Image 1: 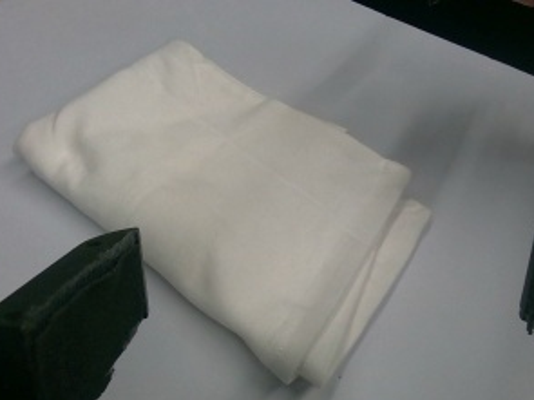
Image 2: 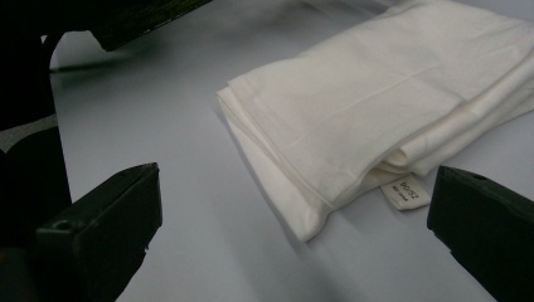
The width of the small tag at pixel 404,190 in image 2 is 2.1 cm.
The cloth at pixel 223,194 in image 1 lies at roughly 20.8 cm from the camera.
